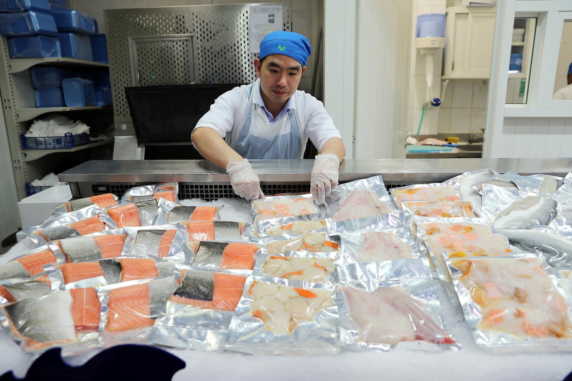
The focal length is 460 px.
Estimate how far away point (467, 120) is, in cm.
376.7
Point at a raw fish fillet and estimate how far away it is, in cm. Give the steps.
Position in the image: (391, 317)
Endpoints: (342, 293), (454, 341)
Size in pixels = √((454 − 342)² + (341 − 293)²) = 122 px
Physical size ≈ 26.0 cm
Depth = focal length × physical size / size in pixels = 460 × 26.0 / 122 = 98.0 cm
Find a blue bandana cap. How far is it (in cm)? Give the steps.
Position in the image: (286, 46)
Endpoints: (260, 42), (311, 50)
Size in pixels = √((311 − 260)² + (50 − 42)²) = 52 px
Physical size ≈ 19.8 cm
Depth = focal length × physical size / size in pixels = 460 × 19.8 / 52 = 175.2 cm
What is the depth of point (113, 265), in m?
1.124
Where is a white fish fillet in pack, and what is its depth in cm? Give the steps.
Position in the image: (391, 306)
Endpoints: (336, 289), (460, 345)
Size in pixels = √((460 − 336)² + (345 − 289)²) = 136 px
Physical size ≈ 29.7 cm
Depth = focal length × physical size / size in pixels = 460 × 29.7 / 136 = 100.5 cm
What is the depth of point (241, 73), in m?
3.052
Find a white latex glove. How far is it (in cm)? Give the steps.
Position in the image: (324, 176)
Endpoints: (318, 204), (330, 153)
Size in pixels = √((330 − 318)² + (204 − 153)²) = 52 px
Physical size ≈ 16.8 cm
Depth = focal length × physical size / size in pixels = 460 × 16.8 / 52 = 148.6 cm
